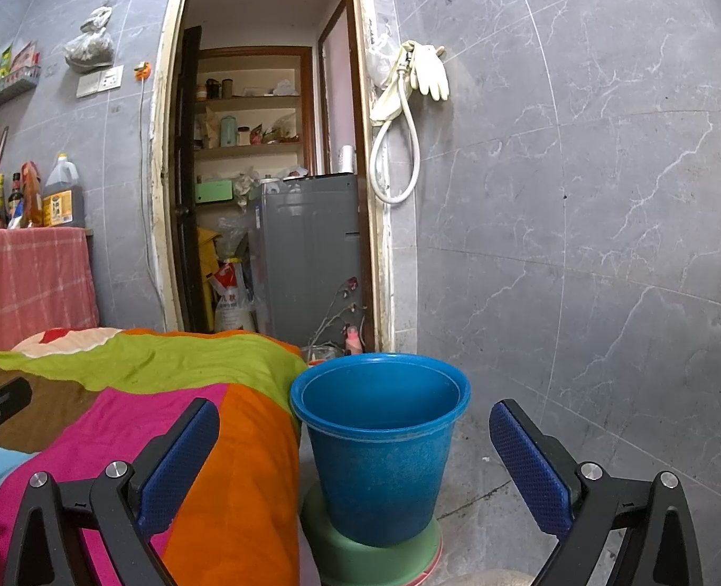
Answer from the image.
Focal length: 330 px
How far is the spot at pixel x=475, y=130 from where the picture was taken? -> 741 mm
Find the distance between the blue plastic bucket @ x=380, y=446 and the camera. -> 352 mm
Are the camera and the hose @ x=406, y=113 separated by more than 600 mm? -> yes
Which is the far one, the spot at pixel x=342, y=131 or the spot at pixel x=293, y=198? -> the spot at pixel x=342, y=131
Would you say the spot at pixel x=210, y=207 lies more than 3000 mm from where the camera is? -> no
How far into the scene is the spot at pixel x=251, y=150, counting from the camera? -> 2031 mm
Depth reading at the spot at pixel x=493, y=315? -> 793 mm
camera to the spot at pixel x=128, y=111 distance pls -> 688 mm
